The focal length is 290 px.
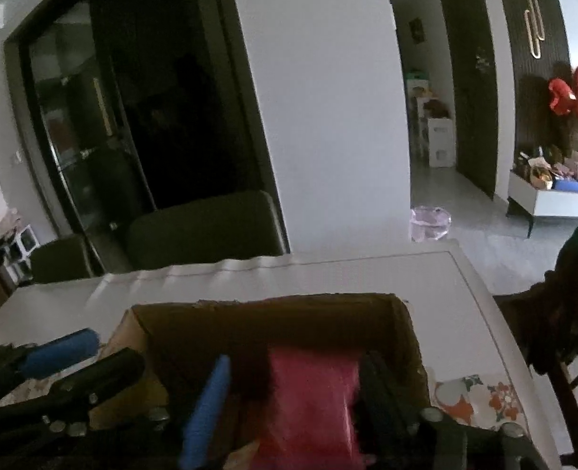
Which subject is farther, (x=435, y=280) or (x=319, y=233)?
(x=319, y=233)

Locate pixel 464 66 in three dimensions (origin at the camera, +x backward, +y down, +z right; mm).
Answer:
(-2204, -1786, 1717)

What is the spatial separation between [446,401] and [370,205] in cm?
112.5

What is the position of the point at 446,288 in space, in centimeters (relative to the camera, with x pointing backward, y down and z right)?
(-38.6, 7.4, 23.5)

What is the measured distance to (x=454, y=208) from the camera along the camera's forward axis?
2146mm

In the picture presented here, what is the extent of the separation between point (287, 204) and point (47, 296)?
1040mm

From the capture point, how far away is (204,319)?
0.730 ft

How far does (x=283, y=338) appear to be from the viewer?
8.65 inches

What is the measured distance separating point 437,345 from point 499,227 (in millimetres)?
2034

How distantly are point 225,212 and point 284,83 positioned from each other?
0.75 metres

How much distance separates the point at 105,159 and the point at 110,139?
0.432ft

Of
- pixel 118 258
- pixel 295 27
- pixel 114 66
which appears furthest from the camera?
pixel 118 258

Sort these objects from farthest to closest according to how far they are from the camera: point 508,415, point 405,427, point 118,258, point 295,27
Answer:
point 118,258 → point 295,27 → point 508,415 → point 405,427

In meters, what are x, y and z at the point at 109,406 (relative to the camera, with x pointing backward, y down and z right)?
(-0.169, 0.128, -0.145)

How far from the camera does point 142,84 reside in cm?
123.1

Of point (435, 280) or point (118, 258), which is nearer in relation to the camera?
point (435, 280)

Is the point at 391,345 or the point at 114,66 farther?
the point at 114,66

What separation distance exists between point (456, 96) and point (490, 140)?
81.2 centimetres

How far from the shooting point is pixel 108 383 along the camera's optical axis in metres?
0.10

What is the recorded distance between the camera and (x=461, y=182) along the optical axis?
259.5 cm

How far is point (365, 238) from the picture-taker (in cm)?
138.7

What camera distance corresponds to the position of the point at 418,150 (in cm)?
320.5

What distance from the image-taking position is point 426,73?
10.208 feet
